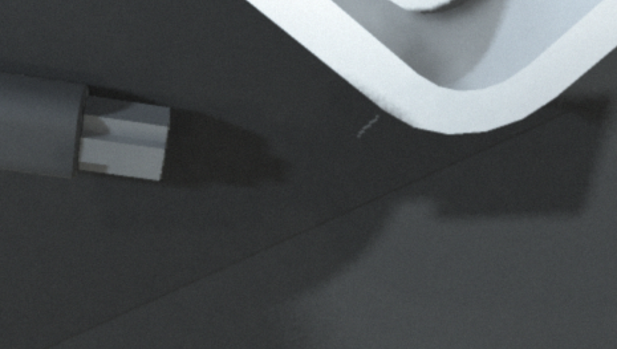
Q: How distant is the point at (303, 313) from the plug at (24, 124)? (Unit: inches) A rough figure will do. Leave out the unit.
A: 3
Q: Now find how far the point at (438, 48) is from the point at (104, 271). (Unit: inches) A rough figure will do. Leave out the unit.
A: 3
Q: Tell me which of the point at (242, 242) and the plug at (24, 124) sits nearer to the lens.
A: plug at (24, 124)
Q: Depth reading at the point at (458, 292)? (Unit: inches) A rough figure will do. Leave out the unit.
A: 8
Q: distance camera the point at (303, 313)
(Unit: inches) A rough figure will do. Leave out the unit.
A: 8
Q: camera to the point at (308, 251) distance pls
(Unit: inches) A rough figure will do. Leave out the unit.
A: 7
